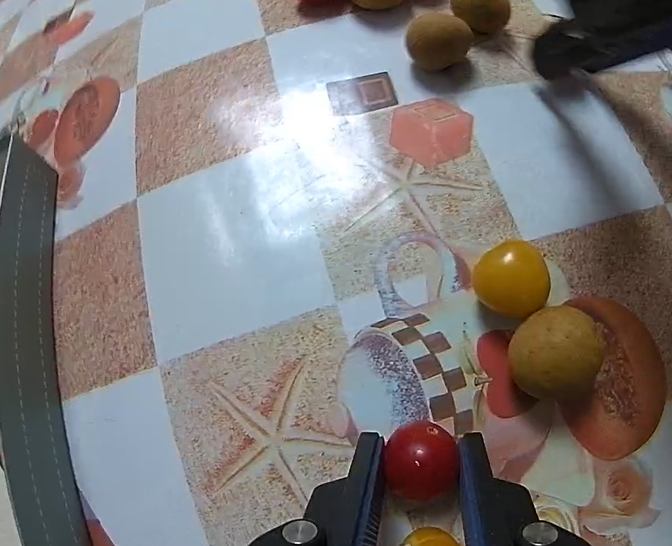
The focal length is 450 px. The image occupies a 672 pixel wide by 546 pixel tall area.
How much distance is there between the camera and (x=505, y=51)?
0.544 feet

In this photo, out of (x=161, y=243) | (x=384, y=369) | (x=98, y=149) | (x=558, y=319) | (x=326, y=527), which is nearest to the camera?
(x=326, y=527)

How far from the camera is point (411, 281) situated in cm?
13.7

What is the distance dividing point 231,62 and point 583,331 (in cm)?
17.4

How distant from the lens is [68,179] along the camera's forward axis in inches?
6.90

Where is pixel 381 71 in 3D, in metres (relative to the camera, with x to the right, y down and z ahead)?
(0.015, -0.081, 0.168)

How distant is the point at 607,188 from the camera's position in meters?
0.139

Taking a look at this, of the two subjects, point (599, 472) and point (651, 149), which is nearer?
point (599, 472)

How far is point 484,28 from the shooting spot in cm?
16.3

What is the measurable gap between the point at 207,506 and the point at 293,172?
11.3 centimetres

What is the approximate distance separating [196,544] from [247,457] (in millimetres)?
35

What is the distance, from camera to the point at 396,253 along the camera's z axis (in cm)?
14.1

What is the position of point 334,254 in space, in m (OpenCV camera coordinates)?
(0.000, -0.006, 0.143)

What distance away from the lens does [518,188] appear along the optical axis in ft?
0.469

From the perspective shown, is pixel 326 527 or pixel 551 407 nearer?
pixel 326 527

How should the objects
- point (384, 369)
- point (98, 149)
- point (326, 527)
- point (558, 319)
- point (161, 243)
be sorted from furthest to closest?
point (98, 149), point (161, 243), point (384, 369), point (558, 319), point (326, 527)

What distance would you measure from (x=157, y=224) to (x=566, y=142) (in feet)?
0.500

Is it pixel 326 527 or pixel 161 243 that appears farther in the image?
pixel 161 243

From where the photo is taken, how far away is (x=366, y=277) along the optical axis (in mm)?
139

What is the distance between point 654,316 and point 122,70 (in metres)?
0.253

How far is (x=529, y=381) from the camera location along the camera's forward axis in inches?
4.26

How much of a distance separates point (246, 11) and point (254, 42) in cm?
2.8

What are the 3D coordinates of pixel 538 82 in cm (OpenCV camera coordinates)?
(7.7, -8.0, 15.8)
